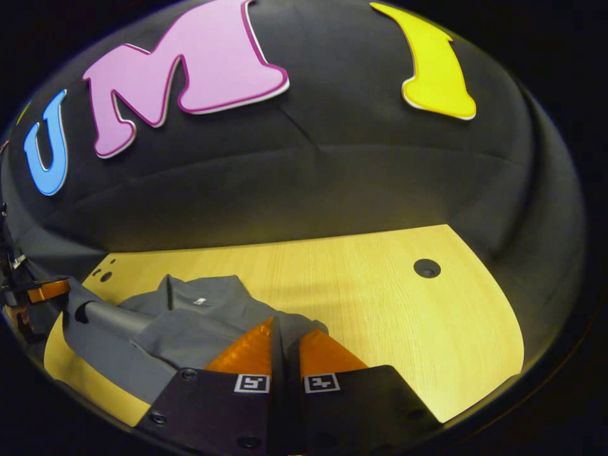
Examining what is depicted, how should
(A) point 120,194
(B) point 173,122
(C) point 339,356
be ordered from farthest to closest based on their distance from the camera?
(A) point 120,194
(B) point 173,122
(C) point 339,356

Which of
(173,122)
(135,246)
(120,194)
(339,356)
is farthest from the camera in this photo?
(135,246)

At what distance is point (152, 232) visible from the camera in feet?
1.26

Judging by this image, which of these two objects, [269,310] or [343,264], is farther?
[343,264]

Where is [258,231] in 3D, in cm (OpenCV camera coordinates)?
(-9.2, 0.8, 40.0)

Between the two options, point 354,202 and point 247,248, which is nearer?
point 354,202

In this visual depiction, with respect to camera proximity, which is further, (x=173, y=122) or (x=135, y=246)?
(x=135, y=246)

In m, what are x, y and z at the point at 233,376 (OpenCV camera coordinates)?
(-0.027, 0.071, 0.059)

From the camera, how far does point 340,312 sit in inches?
10.41

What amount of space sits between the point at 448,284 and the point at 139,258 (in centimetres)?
73.9

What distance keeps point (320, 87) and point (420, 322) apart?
0.38 metres

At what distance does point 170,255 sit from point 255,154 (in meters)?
0.37

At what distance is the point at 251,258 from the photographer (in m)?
0.39

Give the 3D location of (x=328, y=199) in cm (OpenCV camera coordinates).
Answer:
(4.3, -5.6, 35.0)

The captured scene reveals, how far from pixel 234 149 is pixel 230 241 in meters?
0.24

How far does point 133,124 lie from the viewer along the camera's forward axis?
0.633ft

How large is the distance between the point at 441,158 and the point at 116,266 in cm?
88.0

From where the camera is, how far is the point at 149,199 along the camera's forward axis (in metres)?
0.31

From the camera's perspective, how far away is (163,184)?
0.29m

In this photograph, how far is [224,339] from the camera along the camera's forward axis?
0.22 meters

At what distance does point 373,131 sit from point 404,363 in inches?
14.04

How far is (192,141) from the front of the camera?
245 millimetres

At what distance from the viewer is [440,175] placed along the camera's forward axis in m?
0.31
